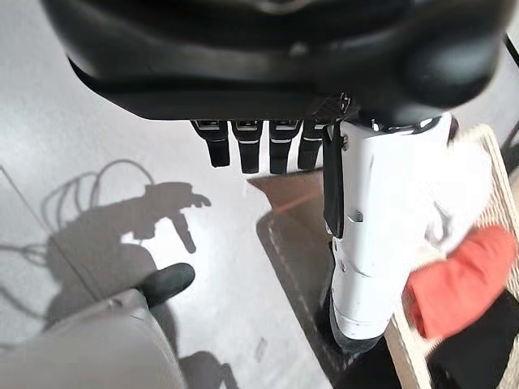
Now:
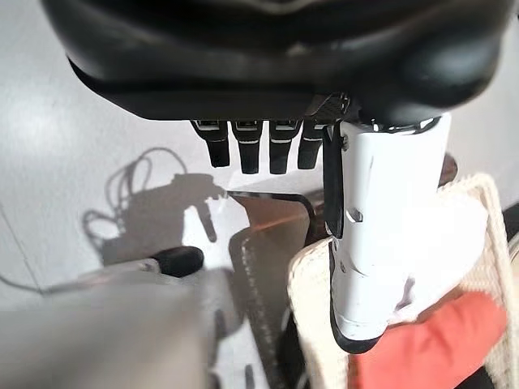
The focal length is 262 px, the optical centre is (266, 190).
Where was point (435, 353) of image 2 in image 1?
[471, 278]
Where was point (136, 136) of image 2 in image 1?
[156, 136]
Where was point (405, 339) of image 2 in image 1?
[442, 272]
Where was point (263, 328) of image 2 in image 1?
[299, 299]
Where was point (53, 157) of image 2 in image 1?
[80, 165]
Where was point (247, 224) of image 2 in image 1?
[269, 208]
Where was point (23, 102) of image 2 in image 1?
[40, 115]
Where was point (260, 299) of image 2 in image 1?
[293, 274]
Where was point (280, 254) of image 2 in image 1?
[304, 230]
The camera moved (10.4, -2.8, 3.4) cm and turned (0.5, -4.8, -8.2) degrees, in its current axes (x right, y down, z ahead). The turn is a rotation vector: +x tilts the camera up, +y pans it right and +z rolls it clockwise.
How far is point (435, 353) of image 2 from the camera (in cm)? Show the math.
Match in image 1: (471, 278)
Lens distortion: small
With the camera's turn undone = (471, 278) rotated by (-0.5, 4.8, 8.2) degrees = (493, 319)
Disparity in x = 493 − 435 = 58 px
Pixels from centre = 493 − 266 = 227 px
Depth = (focal length × move right − pixels from centre × move ahead) / disparity = (262 × 10.4 − 227 × 3.4) / 58 = (2724.8 − 771.8) / 58 = 1953 / 58 = 33.7 cm
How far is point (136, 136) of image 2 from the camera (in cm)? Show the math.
Match in image 1: (156, 136)
Lens distortion: small
With the camera's turn undone = (156, 136) rotated by (-0.5, 4.8, 8.2) degrees = (189, 127)
Disparity in x = 189 − 136 = 53 px
Pixels from centre = 189 − 266 = -77 px
Depth = (focal length × move right − pixels from centre × move ahead) / disparity = (262 × 10.4 − (-77) × 3.4) / 53 = (2724.8 − (-261.8)) / 53 = 2986.6 / 53 = 56.4 cm
